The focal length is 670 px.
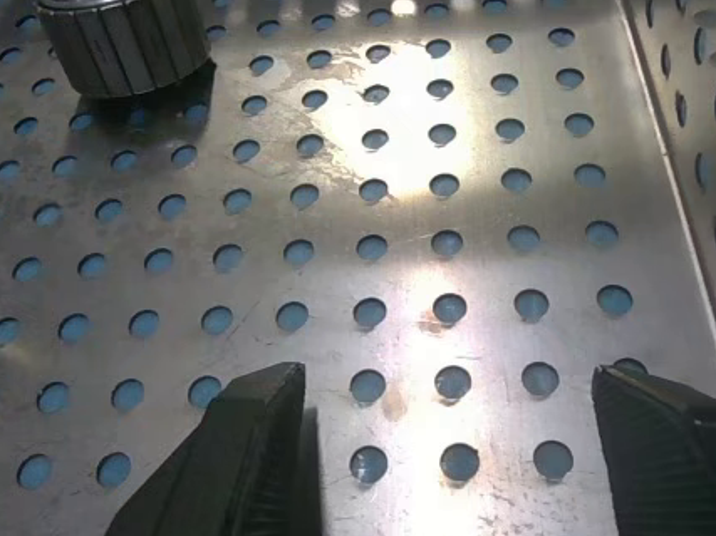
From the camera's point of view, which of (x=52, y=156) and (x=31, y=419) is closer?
(x=31, y=419)

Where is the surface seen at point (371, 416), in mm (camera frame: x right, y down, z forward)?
(3, 26, 117)

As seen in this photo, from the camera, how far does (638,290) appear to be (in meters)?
0.124

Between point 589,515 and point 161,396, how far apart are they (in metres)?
0.079

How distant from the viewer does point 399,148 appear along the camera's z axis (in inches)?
6.12

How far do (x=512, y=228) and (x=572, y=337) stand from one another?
0.092ft

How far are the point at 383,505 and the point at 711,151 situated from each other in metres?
0.085

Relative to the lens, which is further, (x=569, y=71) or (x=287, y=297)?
(x=569, y=71)

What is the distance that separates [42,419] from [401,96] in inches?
4.25

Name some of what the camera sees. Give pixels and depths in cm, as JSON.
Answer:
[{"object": "steel tray", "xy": [656, 144], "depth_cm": 14.4}]

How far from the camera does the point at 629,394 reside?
92mm

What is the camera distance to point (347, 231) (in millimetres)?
142

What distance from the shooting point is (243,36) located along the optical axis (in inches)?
7.44

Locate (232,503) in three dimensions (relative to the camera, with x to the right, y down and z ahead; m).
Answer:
(-0.013, 0.024, 0.068)

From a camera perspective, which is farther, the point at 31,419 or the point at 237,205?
the point at 237,205

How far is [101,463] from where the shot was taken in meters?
0.119

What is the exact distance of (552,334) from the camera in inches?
4.71

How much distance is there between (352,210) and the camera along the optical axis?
14.6cm
